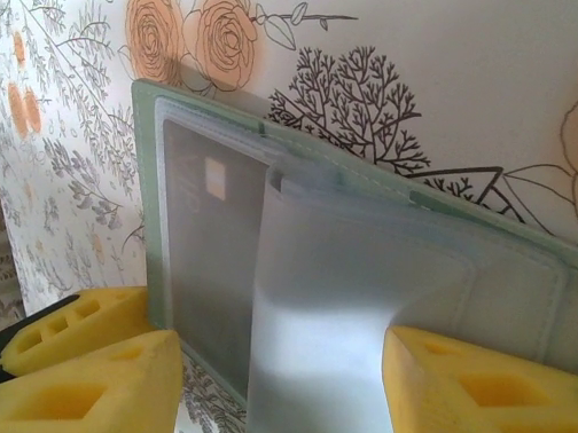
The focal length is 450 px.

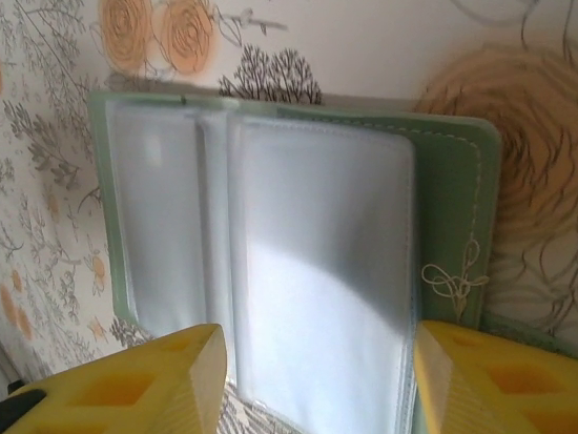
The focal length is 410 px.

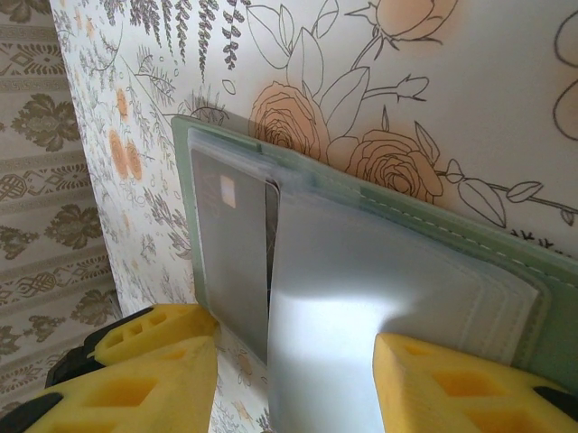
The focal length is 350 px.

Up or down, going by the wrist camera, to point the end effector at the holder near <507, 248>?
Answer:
up
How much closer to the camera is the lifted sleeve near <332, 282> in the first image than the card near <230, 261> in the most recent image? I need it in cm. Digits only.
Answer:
4.4
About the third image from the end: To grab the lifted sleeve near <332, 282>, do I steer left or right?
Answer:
right
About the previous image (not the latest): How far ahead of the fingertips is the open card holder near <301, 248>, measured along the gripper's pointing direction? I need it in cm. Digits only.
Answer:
2.5
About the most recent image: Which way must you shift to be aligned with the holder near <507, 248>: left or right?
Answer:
right
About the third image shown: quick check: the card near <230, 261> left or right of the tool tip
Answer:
left
